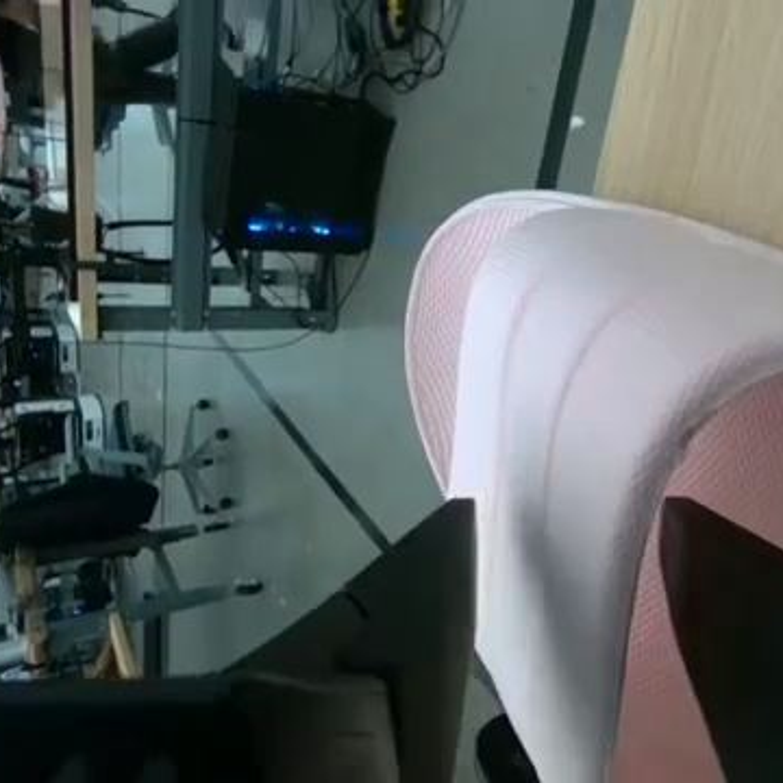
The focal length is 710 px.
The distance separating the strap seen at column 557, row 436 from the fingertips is 0.5 inches.
